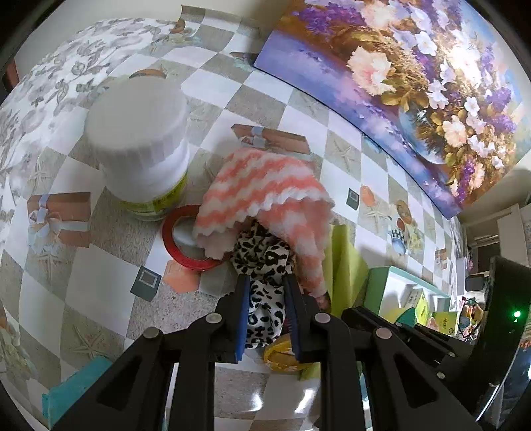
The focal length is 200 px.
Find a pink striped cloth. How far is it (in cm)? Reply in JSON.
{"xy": [273, 189], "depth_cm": 13.1}
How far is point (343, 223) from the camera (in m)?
0.23
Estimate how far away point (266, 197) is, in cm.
13.1
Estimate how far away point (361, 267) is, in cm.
22.3
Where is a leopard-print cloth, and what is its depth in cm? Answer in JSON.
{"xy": [262, 256], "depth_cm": 14.1}
